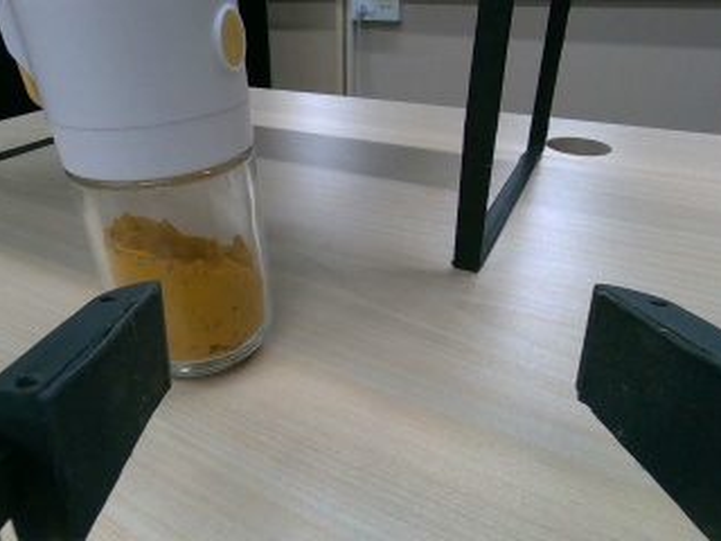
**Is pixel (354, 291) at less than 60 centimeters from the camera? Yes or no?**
yes

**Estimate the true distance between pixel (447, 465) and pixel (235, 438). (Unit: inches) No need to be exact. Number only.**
3

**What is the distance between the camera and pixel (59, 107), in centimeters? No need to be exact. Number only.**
14

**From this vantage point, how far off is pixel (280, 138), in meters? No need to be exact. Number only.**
0.47

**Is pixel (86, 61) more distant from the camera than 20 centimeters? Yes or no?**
no

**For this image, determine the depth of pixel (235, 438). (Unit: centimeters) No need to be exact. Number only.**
17

